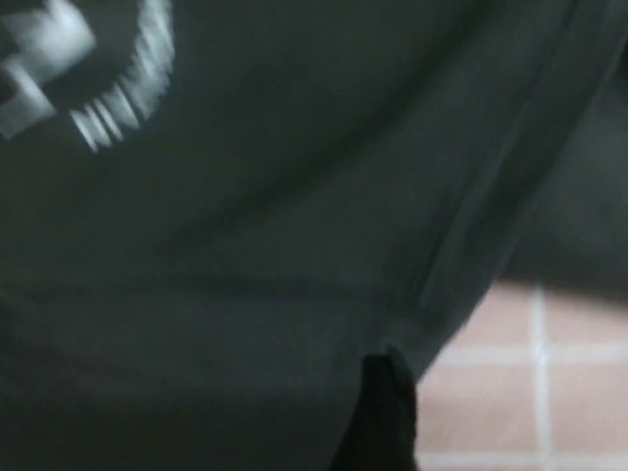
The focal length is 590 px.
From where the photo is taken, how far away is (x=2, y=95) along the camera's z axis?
234 millimetres

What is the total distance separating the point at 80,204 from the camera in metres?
0.231

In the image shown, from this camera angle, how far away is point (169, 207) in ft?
0.749

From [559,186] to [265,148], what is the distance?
11.0 cm

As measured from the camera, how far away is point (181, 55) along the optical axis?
0.756 ft

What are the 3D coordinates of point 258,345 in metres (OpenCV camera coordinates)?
(-0.021, 0.041, 0.220)

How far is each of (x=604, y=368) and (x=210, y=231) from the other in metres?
0.154

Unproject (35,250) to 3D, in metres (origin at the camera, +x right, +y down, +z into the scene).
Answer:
(-0.107, 0.006, 0.230)

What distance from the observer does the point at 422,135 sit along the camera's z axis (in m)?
0.224

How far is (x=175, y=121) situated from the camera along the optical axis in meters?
0.230

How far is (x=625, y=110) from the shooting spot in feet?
0.721

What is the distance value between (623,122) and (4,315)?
0.793ft

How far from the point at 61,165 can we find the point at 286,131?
3.49 inches

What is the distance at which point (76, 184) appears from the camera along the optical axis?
23.2cm

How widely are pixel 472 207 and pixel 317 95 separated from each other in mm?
72

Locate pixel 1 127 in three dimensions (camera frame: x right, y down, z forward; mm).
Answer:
(-122, -42, 235)

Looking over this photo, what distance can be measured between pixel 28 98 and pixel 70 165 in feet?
0.102

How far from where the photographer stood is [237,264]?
223 mm
